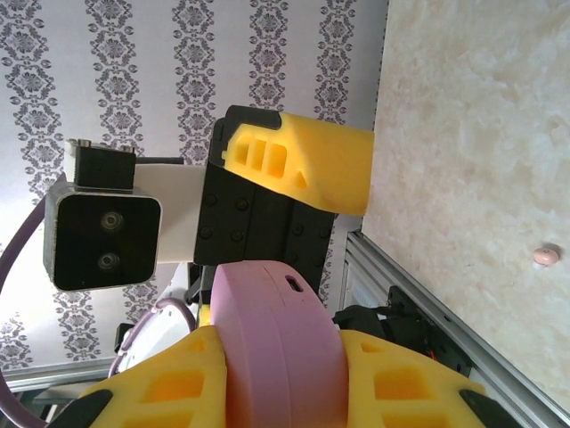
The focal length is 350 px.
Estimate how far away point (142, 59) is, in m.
0.61
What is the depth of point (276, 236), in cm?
17.7
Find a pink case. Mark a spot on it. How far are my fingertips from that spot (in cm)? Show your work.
Where the fingertips would meet: at (287, 350), depth ≈ 9.3 cm
Pink case: at (286, 358), depth ≈ 7.3 cm
Ahead = object depth - fingertip depth = 7.3 - 9.3 = -2.0 cm
Right of the fingertips ≈ 0.0 cm
Down from the fingertips ≈ -0.6 cm
Total distance = sqrt(ahead^2 + right^2 + down^2) = sqrt((-2.0)^2 + 0.0^2 + (-0.6)^2) = 2.1 cm
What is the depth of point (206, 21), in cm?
61.9
